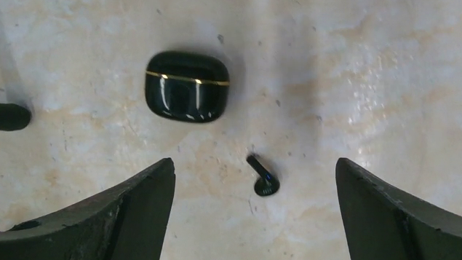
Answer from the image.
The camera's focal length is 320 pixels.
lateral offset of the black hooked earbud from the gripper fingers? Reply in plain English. Close to 0.6 cm right.
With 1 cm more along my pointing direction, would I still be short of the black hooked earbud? yes
